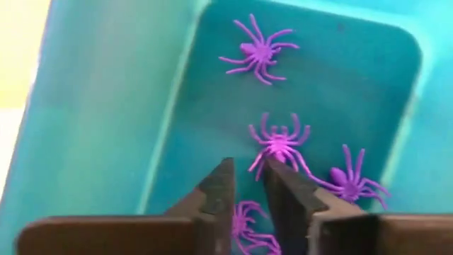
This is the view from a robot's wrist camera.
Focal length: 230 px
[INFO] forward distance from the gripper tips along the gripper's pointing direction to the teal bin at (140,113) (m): 0.011
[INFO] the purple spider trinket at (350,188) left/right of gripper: right
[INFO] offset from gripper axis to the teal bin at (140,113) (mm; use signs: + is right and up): (-55, 23)
